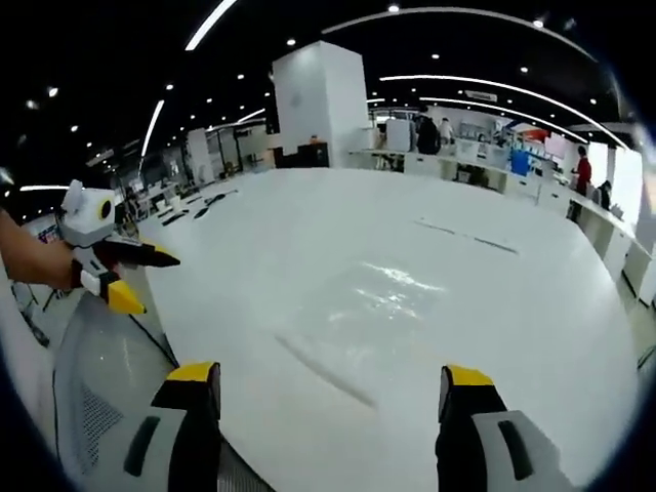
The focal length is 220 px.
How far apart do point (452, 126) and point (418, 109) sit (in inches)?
47.13

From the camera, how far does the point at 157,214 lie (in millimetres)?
1093

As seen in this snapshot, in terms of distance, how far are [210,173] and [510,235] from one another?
6.26 m

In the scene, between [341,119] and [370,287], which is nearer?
[370,287]

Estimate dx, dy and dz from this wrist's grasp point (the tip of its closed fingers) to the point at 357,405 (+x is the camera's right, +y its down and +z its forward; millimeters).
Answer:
(17, 88, 54)

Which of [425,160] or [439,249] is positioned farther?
[425,160]

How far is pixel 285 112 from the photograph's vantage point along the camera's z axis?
275.1 centimetres

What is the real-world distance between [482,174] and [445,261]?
183.30 inches

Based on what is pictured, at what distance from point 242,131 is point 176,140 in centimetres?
193.5

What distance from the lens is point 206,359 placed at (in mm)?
236

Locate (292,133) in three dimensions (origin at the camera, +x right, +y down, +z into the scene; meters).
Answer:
(-0.566, -1.992, 2.880)

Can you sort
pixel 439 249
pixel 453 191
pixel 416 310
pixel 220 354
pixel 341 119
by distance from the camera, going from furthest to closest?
1. pixel 341 119
2. pixel 453 191
3. pixel 439 249
4. pixel 416 310
5. pixel 220 354

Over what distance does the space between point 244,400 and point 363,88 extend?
3.79 meters

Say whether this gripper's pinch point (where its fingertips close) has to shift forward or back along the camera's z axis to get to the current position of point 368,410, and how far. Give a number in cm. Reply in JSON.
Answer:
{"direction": "forward", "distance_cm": 4.7}

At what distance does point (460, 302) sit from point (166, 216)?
53.55 inches

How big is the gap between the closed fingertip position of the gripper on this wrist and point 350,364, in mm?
115

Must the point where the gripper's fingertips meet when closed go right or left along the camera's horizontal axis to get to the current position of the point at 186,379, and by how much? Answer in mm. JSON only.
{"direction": "left", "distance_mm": 75}

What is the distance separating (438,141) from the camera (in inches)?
75.84

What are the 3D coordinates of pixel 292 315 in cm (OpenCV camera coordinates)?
(-5.2, 7.5, 30.0)

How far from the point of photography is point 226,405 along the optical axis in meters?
0.18

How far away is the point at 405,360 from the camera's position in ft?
0.72

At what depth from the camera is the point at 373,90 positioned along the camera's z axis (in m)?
4.60

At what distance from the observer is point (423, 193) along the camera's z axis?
73.6 centimetres

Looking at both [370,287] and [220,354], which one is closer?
[220,354]

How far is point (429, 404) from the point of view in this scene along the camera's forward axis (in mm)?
168

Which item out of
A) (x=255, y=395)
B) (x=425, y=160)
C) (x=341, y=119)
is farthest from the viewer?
(x=341, y=119)

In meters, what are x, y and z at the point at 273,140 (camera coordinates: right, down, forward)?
(-0.986, -2.140, 3.276)
